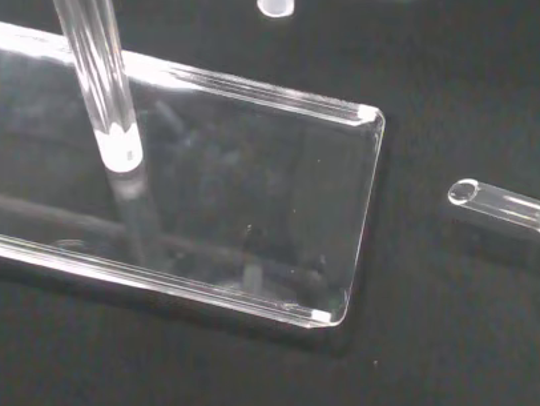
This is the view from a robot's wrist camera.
Looking at this photo, what's the depth of the black cloth at 450,393? (Unit: inches) Roughly is fine. Write numbers in words. -> Twelve inches
Looking at this photo, what's the depth of the spot at pixel 91,213? (Unit: inches) Roughly is fine. Write numbers in words. -> Twelve inches
Looking at this photo, what's the depth of the spot at pixel 389,96? (Unit: inches) Roughly is fine. Write numbers in words. -> Fourteen inches
Looking at this photo, what's the depth of the spot at pixel 115,149? (Unit: inches) Roughly is fine. Write numbers in words. -> Twelve inches
Looking at this photo, what's the depth of the spot at pixel 77,139? (Unit: inches) Roughly is fine. Write numbers in words. -> Thirteen inches
Looking at this photo, what's the depth of the spot at pixel 140,71? (Unit: inches) Roughly is fine. Write numbers in words. -> Thirteen inches
Find the distance between the spot at pixel 354,249 and the camera. (Unit: inches) Roughly is fine. Write numbers in words. -> Twelve inches
